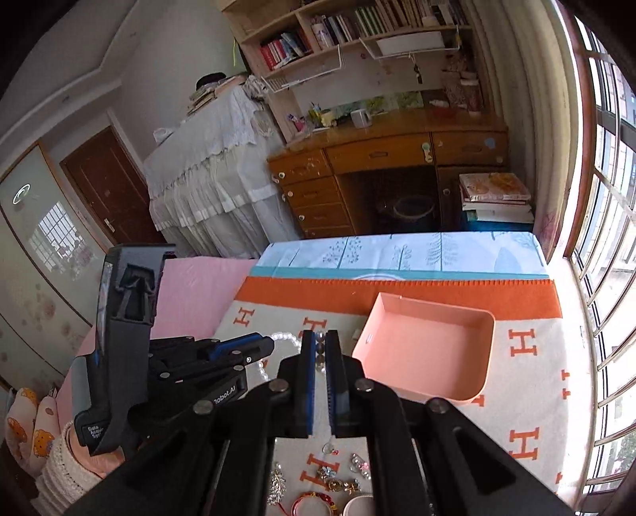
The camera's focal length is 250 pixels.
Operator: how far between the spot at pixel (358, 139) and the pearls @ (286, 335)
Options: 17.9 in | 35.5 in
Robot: 35.5 in
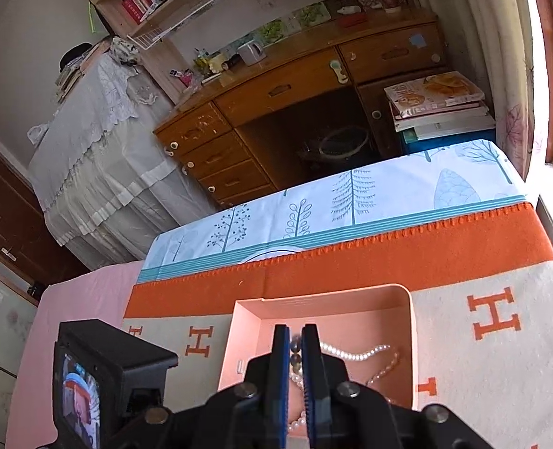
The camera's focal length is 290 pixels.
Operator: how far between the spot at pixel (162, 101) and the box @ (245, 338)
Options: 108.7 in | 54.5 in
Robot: 54.5 in
